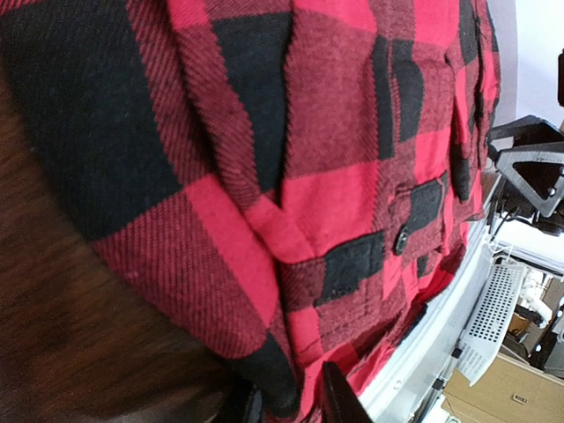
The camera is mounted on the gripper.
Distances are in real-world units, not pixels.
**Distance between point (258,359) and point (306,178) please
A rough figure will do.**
0.05 metres

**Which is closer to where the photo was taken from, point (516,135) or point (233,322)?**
point (233,322)

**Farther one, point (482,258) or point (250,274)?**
point (482,258)

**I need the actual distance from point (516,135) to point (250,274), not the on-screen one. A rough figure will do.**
0.27 metres

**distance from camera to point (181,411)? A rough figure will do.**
0.07 metres

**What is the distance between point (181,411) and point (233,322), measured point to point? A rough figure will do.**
0.04 metres

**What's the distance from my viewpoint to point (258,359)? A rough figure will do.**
0.07 metres

